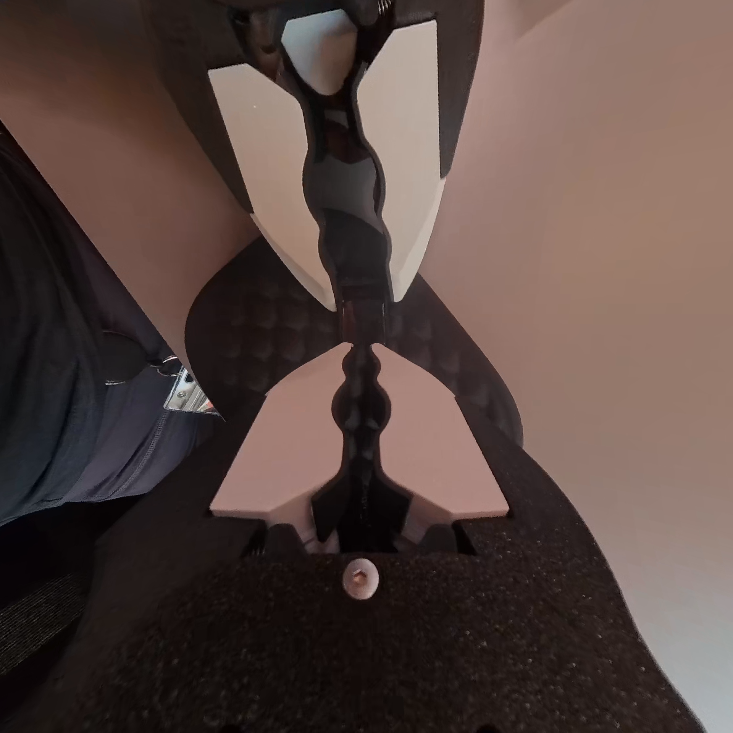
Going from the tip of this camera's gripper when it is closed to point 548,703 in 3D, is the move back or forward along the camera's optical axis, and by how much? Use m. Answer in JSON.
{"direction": "back", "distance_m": 0.106}

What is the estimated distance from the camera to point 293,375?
0.105m

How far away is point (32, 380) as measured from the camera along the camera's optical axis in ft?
0.526

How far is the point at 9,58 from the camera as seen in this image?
16.6cm

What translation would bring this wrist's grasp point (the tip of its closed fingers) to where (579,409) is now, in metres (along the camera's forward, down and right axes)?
(0.030, 0.032, 0.123)

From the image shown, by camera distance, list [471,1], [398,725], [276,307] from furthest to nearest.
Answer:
[276,307]
[471,1]
[398,725]

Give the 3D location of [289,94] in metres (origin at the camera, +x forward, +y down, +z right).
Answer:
(0.098, -0.087, -0.025)

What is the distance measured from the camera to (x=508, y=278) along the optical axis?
172 millimetres

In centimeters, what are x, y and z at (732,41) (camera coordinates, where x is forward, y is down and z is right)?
(16.6, -17.6, 19.8)

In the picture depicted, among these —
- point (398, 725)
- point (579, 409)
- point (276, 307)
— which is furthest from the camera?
point (579, 409)

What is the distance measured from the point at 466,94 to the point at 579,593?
135 millimetres

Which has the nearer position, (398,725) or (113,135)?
(398,725)

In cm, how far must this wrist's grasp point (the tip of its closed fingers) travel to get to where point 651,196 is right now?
18.3

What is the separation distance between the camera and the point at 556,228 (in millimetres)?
171

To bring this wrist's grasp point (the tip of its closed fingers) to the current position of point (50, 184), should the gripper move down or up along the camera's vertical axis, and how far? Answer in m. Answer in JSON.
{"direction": "up", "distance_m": 0.092}

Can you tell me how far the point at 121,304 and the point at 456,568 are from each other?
236 millimetres

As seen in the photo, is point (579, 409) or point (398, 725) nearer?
point (398, 725)

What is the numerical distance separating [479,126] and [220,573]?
220 mm

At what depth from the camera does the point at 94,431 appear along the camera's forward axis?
19.7 centimetres

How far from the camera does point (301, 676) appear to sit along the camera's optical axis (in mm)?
40

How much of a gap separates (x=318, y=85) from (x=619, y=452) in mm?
234

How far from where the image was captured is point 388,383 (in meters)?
0.102

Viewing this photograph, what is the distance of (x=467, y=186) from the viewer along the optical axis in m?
0.170

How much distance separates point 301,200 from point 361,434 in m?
0.107

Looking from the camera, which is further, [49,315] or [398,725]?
[49,315]

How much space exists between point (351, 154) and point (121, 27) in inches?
5.77

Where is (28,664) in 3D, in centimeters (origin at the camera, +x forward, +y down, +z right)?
(21.7, 21.0, -23.9)
